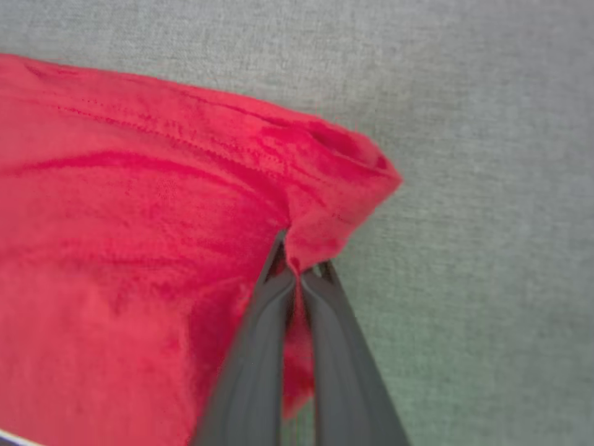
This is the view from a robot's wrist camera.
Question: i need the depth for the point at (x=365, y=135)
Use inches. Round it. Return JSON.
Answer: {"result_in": 5}

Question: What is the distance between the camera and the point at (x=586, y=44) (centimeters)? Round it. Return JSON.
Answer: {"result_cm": 12}

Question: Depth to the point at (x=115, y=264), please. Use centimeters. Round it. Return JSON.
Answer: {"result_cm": 12}

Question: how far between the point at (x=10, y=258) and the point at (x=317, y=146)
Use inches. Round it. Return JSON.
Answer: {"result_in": 5}

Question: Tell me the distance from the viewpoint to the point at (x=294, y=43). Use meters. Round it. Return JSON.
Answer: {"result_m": 0.13}

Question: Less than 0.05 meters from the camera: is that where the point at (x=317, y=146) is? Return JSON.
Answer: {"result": false}

